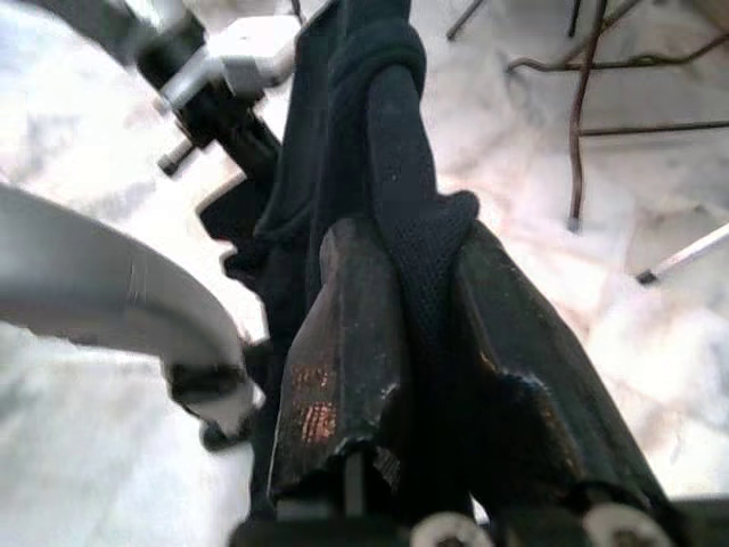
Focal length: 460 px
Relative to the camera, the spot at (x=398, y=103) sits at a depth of 9.8cm.
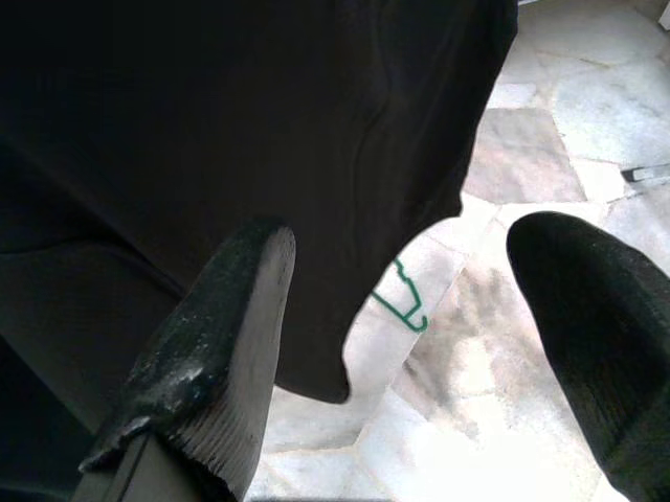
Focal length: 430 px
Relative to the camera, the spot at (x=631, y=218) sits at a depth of 69.6cm.
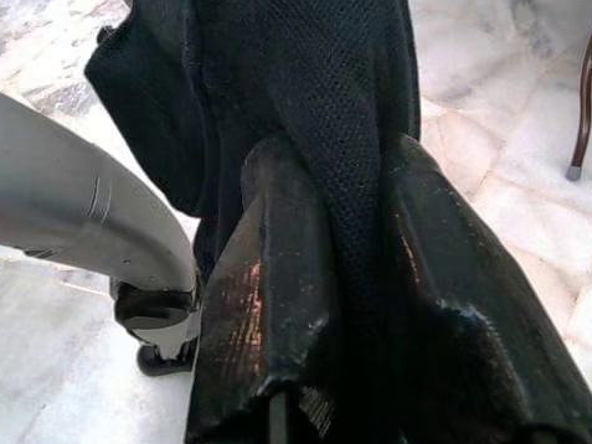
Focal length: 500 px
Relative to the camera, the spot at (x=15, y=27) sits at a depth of 110.6cm.
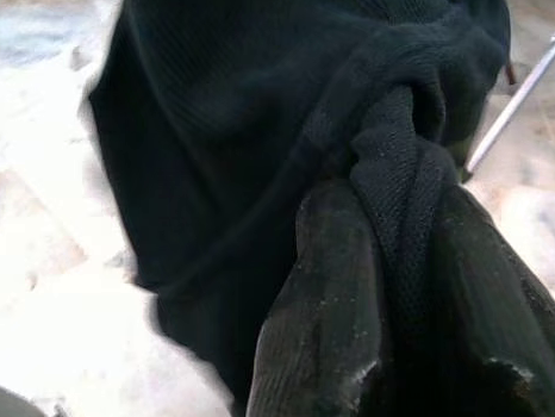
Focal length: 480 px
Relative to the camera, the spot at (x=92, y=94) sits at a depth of 13.4cm.
